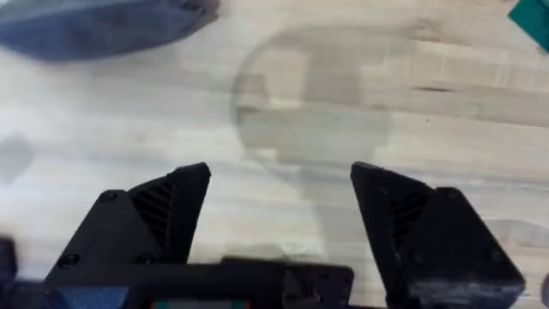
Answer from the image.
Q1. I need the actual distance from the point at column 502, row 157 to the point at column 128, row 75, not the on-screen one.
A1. roughly 20.1 inches

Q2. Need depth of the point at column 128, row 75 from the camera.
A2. roughly 15.4 inches

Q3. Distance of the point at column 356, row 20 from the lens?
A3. roughly 15.0 inches

